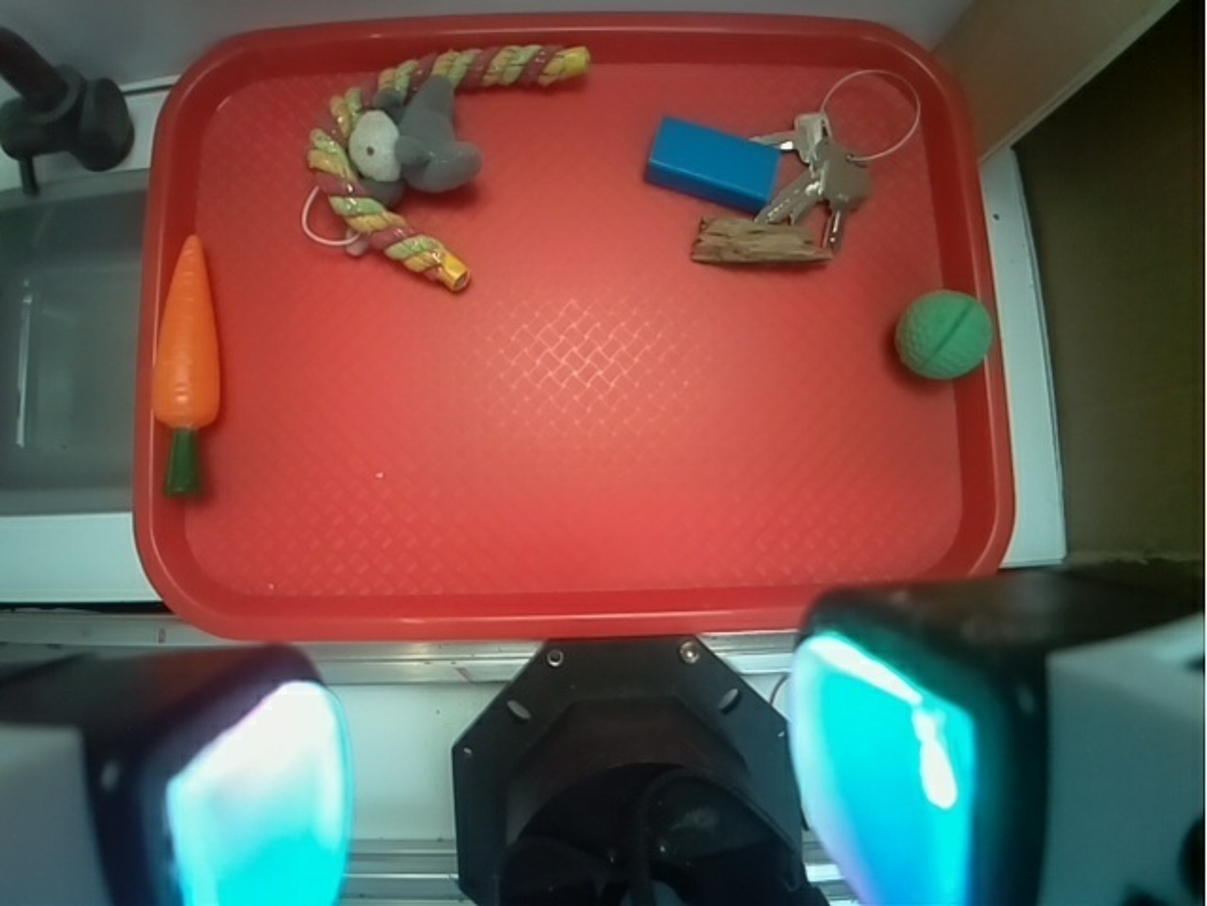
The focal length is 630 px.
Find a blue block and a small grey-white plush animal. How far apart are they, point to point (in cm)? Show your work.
Blue block: at (711, 163), depth ≈ 30.2 cm
Small grey-white plush animal: at (421, 134), depth ≈ 28.9 cm
Gap in the image plane ≈ 14.1 cm
Depth gap = 30.2 − 28.9 = 1.3 cm
Total distance = √(gap in the image plane² + depth gap²) = √(14.1² + 1.3²) = 14.2 cm
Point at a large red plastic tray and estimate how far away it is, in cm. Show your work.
Position in the image: (566, 546)
Edges: (143, 333), (895, 322)
Apparent size = √((895 − 143)² + (333 − 322)²) = 752 px
Actual size ≈ 36.5 cm
Distance from the camera = focal length × actual size ÷ apparent size = 630 × 36.5 ÷ 752 = 30.6 cm
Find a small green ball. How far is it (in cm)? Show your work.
Position in the image: (942, 335)
Edges: (894, 335), (992, 335)
Apparent size = 992 − 894 = 98 px
Actual size ≈ 4.5 cm
Distance from the camera = focal length × actual size ÷ apparent size = 630 × 4.5 ÷ 98 = 28.9 cm
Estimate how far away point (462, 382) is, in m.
0.300
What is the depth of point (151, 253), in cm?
28.5
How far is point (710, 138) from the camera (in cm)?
30.4
